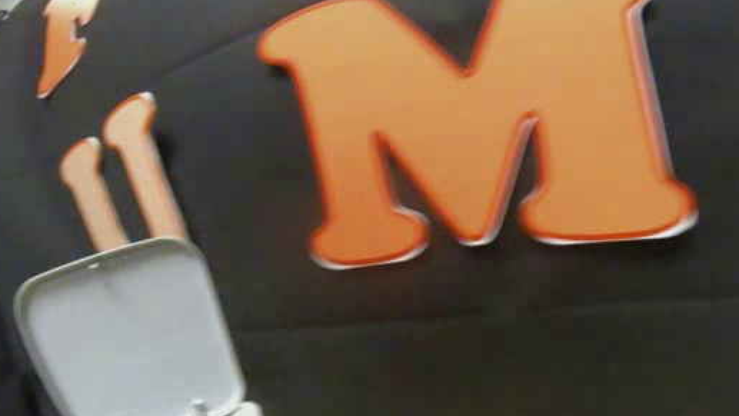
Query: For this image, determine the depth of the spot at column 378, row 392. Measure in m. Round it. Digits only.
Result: 0.47
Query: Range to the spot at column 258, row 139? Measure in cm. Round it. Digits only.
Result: 46
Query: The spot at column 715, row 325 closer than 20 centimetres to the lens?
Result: No
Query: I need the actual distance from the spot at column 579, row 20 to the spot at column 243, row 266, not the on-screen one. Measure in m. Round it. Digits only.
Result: 0.42
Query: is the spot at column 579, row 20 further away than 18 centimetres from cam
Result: Yes
